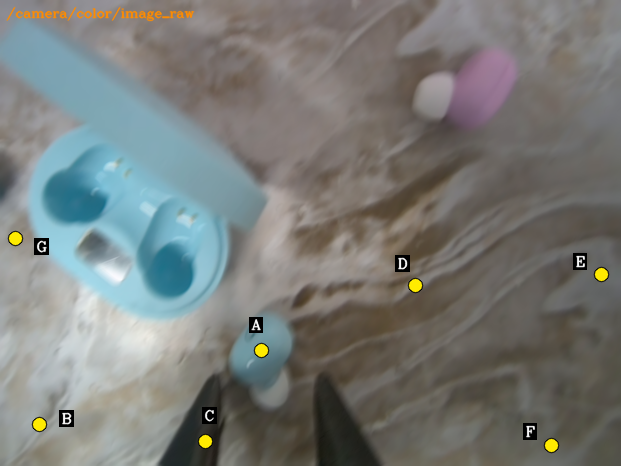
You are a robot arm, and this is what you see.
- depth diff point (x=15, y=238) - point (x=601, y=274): -1 inch.
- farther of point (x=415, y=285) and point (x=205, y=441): Point (x=415, y=285).
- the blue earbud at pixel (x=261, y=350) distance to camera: 3 inches.
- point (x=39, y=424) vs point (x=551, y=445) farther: Point (x=551, y=445).
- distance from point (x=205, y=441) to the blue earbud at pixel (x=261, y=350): 1 inch.
